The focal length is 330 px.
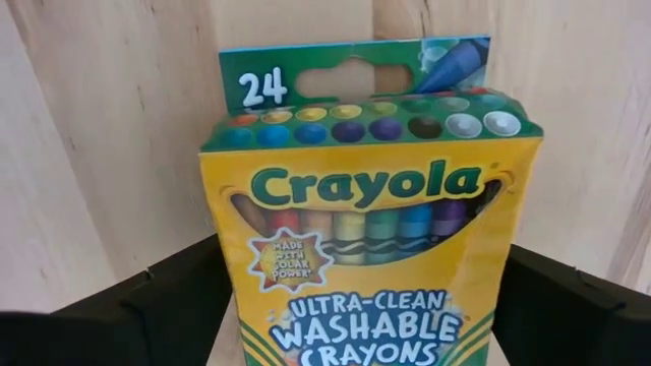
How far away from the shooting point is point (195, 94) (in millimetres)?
88

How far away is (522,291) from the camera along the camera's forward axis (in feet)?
0.257

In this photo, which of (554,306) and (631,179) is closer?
(554,306)

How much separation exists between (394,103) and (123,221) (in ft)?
0.285

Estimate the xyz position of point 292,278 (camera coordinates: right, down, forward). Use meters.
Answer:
(-0.007, 0.021, 0.073)

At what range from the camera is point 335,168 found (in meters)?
0.064

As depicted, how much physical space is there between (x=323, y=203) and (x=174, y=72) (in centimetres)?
5.5

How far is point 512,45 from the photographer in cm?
8.5

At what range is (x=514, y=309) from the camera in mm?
81

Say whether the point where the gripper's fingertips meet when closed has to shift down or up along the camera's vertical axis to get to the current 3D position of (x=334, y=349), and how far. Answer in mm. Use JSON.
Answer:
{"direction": "down", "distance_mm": 22}

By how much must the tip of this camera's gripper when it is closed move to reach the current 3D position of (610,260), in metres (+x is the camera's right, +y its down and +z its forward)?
(0.086, 0.007, 0.000)

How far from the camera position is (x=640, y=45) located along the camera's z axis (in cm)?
8.7

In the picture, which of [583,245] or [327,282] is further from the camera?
[583,245]

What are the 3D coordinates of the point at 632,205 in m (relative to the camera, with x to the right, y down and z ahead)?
(0.097, 0.007, 0.103)

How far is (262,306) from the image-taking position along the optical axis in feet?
0.252

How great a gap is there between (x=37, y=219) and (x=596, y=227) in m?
0.175

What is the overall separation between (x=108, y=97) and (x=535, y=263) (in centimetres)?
11.7

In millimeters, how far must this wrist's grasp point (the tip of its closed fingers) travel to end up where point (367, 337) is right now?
35

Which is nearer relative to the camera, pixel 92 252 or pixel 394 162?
pixel 394 162

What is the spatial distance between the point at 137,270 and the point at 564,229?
5.45 inches

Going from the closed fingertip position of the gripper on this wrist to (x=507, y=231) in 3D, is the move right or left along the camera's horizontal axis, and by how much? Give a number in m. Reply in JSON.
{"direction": "right", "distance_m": 0.028}

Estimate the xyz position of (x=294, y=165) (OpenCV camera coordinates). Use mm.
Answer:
(-6, -4, 64)

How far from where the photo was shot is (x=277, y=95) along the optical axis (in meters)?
0.083

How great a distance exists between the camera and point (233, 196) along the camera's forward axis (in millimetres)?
67

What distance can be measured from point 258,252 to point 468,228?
4.5cm
